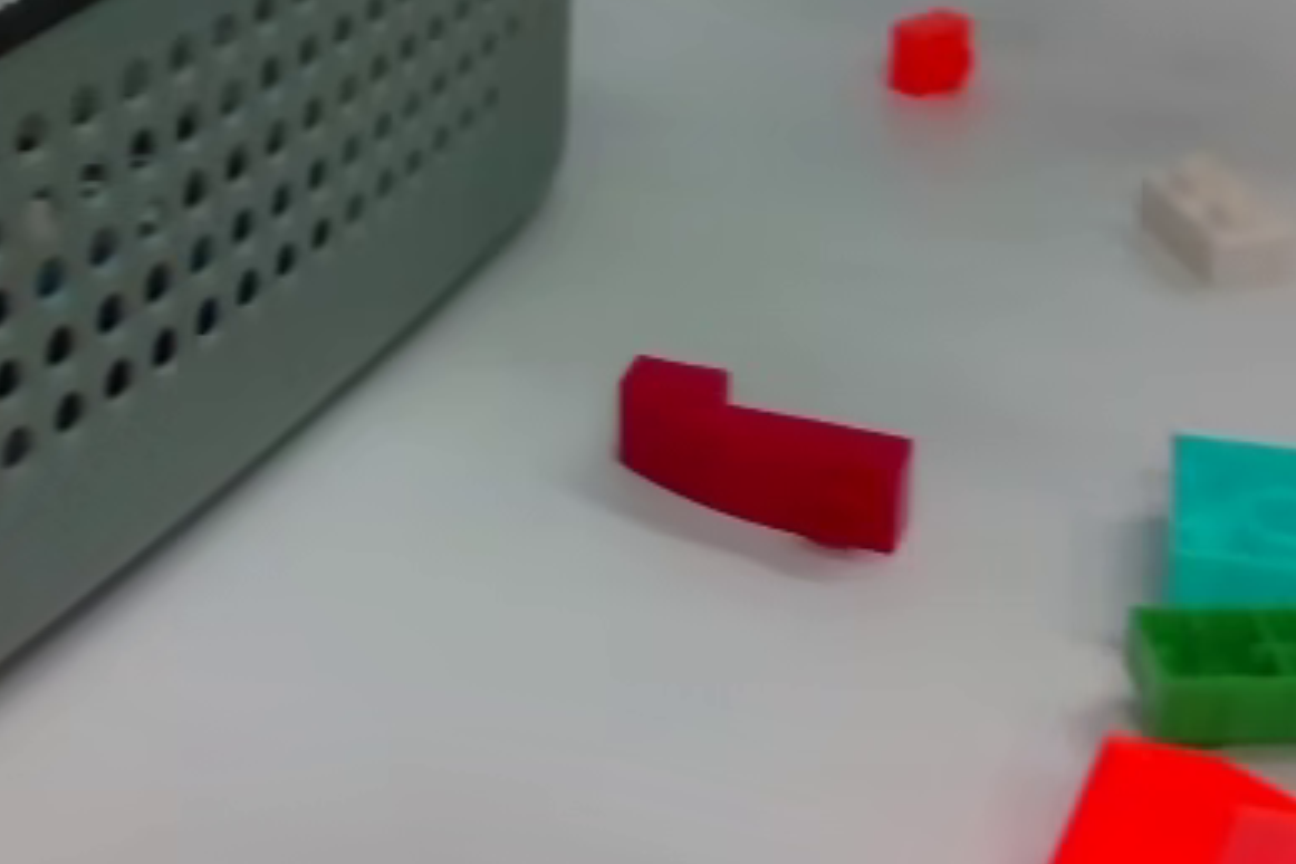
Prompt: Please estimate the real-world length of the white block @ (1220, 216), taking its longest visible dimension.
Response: 3.3 centimetres

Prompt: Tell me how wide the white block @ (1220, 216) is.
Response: 2.0 centimetres

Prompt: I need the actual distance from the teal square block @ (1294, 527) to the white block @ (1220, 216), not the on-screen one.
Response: 10.4 centimetres

